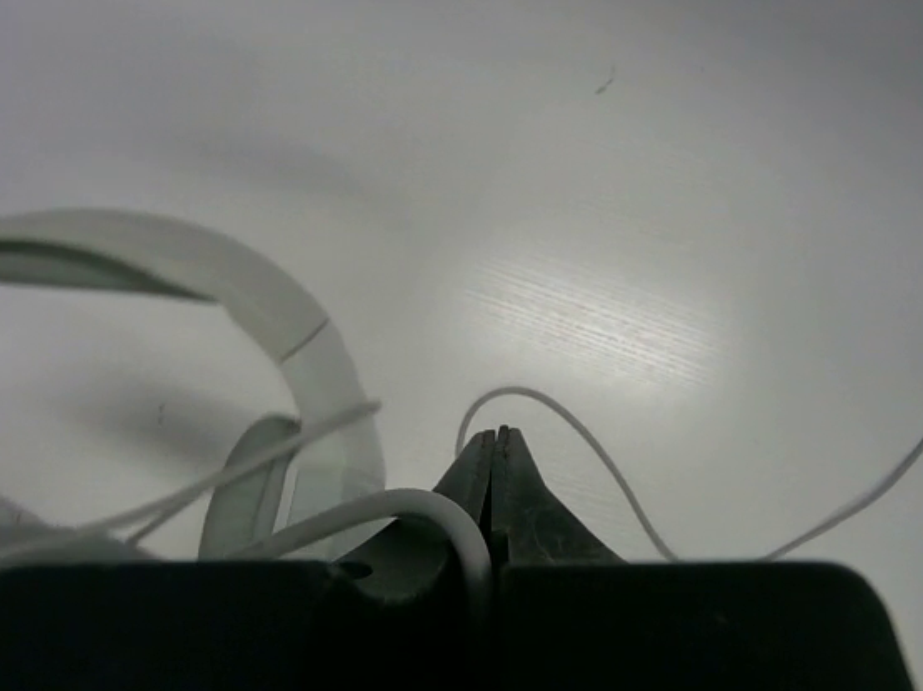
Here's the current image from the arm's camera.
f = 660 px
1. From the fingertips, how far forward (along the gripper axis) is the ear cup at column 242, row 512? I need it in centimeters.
roughly 2.3 centimeters
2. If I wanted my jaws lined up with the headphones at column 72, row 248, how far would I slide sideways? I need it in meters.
left: 0.126 meters
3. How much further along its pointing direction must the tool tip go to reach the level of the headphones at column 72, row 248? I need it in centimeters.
roughly 6.6 centimeters
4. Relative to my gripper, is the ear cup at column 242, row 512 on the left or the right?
left
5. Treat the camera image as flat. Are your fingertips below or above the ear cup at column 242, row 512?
above
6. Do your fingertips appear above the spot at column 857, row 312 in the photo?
no
